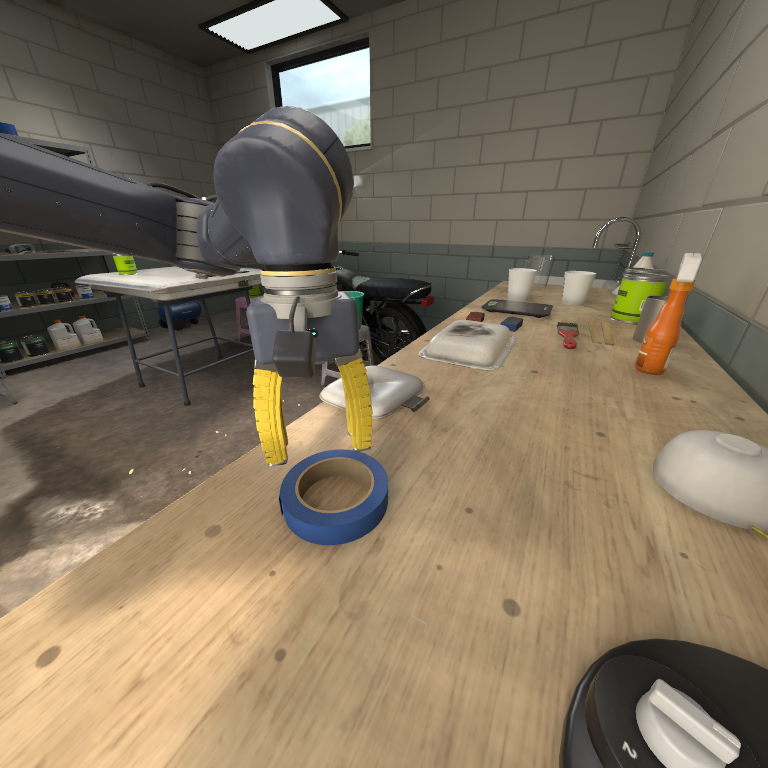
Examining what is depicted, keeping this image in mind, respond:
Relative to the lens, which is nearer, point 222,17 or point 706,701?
point 706,701

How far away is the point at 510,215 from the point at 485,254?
38.6cm

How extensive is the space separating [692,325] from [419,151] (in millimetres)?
3103

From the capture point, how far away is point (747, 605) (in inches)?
10.06

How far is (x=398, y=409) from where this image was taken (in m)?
0.525

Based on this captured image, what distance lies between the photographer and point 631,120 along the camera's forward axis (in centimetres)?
238.4

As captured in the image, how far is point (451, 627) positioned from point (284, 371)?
0.224m

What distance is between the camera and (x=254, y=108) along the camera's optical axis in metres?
3.814

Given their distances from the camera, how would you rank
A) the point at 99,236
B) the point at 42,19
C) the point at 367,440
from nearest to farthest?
the point at 367,440 → the point at 99,236 → the point at 42,19

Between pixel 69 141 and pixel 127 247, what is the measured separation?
4.346m

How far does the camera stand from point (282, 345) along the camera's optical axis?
0.665ft

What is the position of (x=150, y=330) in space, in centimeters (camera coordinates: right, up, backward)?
(-288.9, 66.2, -400.4)

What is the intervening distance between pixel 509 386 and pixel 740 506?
1.083 ft

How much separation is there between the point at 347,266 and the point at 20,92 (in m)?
3.121

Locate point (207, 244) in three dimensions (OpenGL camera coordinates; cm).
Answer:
(-23.4, 18.5, -42.9)

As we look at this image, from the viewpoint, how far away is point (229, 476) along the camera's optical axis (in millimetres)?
385

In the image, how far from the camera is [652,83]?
226.8cm

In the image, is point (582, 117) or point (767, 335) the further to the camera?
point (582, 117)

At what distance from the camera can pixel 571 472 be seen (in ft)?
1.291

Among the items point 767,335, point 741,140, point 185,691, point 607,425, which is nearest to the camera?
point 185,691

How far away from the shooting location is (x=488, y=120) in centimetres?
279.1

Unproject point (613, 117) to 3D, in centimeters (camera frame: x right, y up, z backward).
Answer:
(171.9, 199.6, -242.3)

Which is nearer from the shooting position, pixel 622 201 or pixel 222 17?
pixel 622 201
